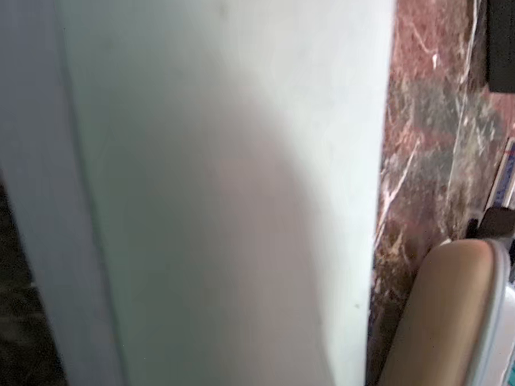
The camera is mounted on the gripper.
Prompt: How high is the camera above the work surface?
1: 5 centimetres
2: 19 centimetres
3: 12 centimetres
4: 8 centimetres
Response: 4

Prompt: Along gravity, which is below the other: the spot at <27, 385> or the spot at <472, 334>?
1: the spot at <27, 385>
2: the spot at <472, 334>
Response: 1

